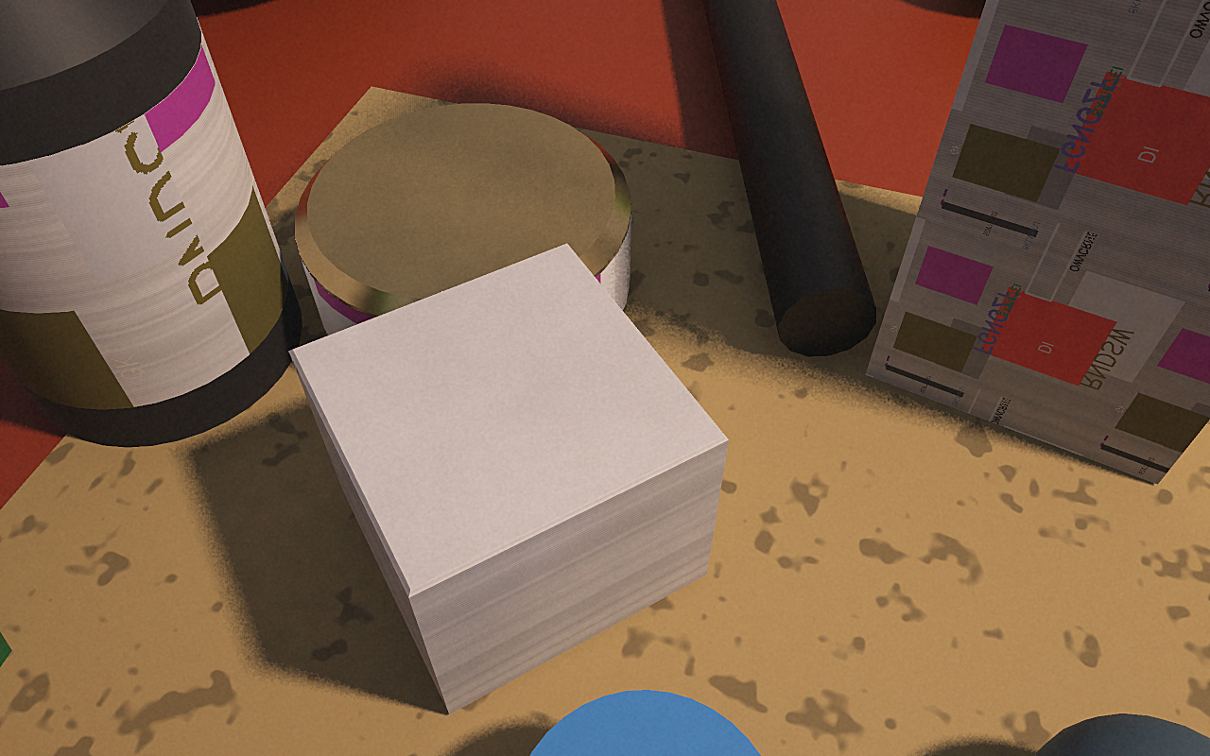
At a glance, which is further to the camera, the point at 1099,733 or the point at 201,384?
the point at 201,384

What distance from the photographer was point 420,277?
218 mm

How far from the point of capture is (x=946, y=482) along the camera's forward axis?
22.3 centimetres

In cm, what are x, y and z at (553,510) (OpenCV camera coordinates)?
(-0.9, 2.2, 15.8)

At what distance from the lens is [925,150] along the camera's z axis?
308mm

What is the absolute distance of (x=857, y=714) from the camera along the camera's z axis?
187 mm

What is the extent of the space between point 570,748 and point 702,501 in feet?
0.168

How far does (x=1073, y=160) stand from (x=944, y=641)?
0.326 feet

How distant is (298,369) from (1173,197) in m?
0.166

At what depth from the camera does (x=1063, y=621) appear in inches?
7.88

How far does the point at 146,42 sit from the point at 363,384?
0.074 m

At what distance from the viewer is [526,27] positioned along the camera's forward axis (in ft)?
1.172

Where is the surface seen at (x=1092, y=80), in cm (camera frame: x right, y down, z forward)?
(8.6, -5.2, 16.6)

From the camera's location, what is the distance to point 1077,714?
0.615 ft

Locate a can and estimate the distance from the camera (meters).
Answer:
(457, 208), 0.233 meters

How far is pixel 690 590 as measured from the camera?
20.5cm

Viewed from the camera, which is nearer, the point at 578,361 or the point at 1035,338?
the point at 578,361

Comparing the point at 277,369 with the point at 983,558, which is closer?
the point at 983,558
